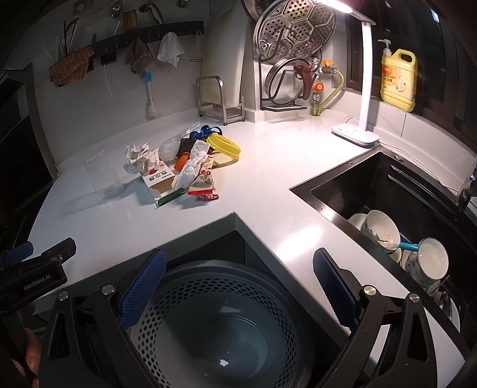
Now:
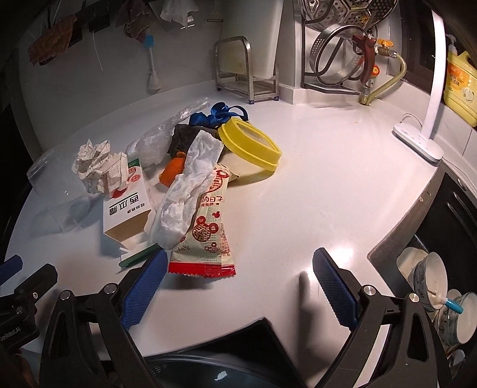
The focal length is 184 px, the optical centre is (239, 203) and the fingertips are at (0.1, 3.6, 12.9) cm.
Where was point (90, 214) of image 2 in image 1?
[126, 190]
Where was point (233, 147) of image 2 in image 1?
[215, 146]
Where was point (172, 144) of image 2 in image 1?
[179, 149]
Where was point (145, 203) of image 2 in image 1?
[171, 173]
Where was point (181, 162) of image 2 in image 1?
[187, 156]
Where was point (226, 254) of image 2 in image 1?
[213, 190]
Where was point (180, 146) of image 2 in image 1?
[184, 150]
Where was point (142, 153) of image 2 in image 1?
[163, 153]
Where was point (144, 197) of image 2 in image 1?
[169, 171]
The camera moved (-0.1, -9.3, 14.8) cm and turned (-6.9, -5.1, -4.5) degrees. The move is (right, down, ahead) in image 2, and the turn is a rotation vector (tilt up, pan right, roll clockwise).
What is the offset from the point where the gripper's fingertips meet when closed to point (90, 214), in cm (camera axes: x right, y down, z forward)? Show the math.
Same point in image 1: (126, 190)
Lens distortion: too large to triangulate
Depth by eye ≈ 17.5 cm
Right of the camera ≈ -18.9 cm
Down from the camera ≈ 1.3 cm
From the fingertips = (right, down, depth) - fingertips = (-18.9, 1.3, 17.5) - (0.1, 3.6, 12.9) = (-19.0, -2.3, 4.6) cm
If I closed now, would that point be between the fingertips? no
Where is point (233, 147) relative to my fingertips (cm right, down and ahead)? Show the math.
Same point in image 1: (215, 146)
Lens distortion: too large to triangulate
Depth by eye ≈ 16.5 cm
Right of the camera ≈ -0.5 cm
Down from the camera ≈ -5.2 cm
From the fingertips = (right, down, depth) - fingertips = (-0.5, -5.2, 16.5) - (0.1, 3.6, 12.9) = (-0.6, -8.8, 3.6) cm
If I closed now, would that point be between the fingertips? no
